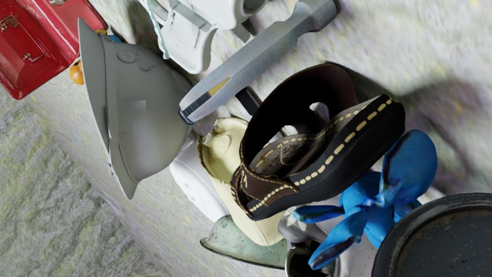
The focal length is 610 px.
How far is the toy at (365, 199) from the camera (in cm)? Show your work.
Edges: (309, 258), (436, 170)
True span across the view ≈ 11.5 cm
Span in pixels = √((436 − 309)² + (258 − 170)²) = 155 px
Distance from the camera = focal length × true span / span in pixels = 610 × 11.5 / 155 = 45.3 cm
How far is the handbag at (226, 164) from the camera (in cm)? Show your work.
Edges: (217, 118), (267, 246)
True span across the view ≈ 15.6 cm
Span in pixels = √((267 − 217)² + (246 − 118)²) = 137 px
Distance from the camera = focal length × true span / span in pixels = 610 × 15.6 / 137 = 69.5 cm
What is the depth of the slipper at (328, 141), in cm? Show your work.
Edges: (251, 220), (384, 95)
True span across the view ≈ 14.2 cm
Span in pixels = √((384 − 251)² + (220 − 95)²) = 183 px
Distance from the camera = focal length × true span / span in pixels = 610 × 14.2 / 183 = 47.3 cm
